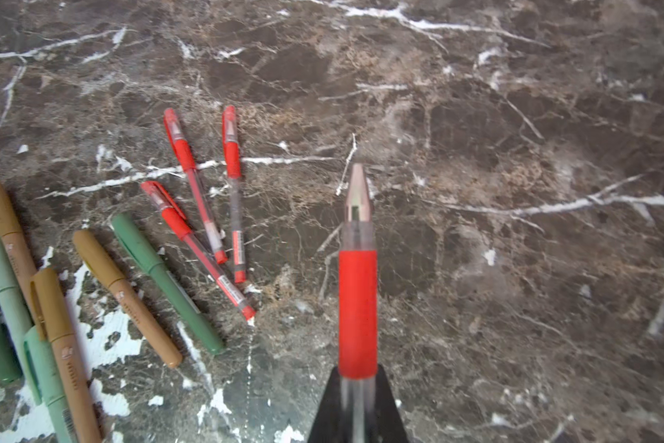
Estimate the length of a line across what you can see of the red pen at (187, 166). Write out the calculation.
Real size ≈ 14.9 cm
Endpoints: (166, 109), (224, 262)
Size in pixels = sqrt((224 - 166)^2 + (262 - 109)^2) = 164 px
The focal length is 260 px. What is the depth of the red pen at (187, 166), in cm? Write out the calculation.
Depth = focal length * real size / size in pixels = 260 * 14.9 / 164 = 23.6 cm
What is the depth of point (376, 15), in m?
0.268
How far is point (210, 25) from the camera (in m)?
0.282
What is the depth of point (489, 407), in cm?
17.9
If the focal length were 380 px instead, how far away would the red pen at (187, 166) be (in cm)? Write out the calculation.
Depth = focal length * real size / size in pixels = 380 * 14.9 / 164 = 34.5 cm
